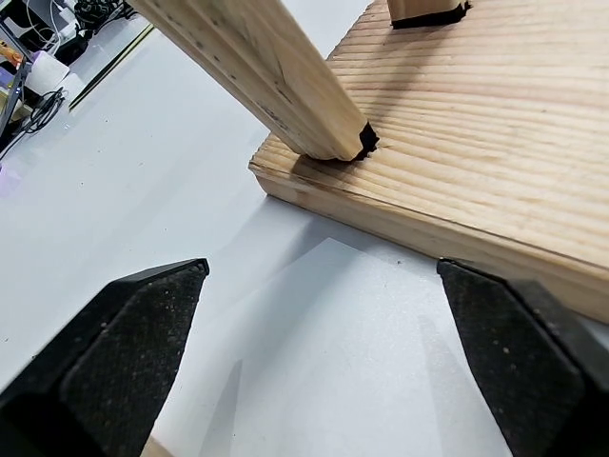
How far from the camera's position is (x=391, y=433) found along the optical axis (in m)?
0.094

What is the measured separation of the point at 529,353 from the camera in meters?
0.057

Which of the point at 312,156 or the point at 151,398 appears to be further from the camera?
the point at 312,156

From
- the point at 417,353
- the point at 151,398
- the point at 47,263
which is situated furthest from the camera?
the point at 47,263

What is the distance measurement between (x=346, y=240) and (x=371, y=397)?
69 mm

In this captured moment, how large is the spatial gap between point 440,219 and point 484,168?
0.025 metres

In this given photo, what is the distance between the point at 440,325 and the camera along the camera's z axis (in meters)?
0.105

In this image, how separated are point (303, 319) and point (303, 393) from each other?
30 mm

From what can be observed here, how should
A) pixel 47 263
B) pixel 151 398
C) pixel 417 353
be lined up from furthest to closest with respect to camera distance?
pixel 47 263 → pixel 417 353 → pixel 151 398

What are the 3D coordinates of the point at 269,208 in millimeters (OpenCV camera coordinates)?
(-27, -24, 178)

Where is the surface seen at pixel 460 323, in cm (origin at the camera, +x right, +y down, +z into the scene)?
(4.2, 2.2, 8.3)

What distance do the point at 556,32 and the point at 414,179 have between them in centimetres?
9.0

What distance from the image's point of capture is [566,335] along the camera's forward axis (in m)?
0.052

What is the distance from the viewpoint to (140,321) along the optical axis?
0.212 ft

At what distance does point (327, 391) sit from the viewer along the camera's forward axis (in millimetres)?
109

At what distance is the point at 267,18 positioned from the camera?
0.280 ft

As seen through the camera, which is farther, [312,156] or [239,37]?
[312,156]

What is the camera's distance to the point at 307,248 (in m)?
0.149

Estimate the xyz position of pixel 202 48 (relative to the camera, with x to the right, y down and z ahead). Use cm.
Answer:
(-3.5, -6.3, 9.2)

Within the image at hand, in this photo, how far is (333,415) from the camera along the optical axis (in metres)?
0.104

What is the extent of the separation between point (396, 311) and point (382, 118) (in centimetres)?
9.0

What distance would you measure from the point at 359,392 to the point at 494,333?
0.180ft
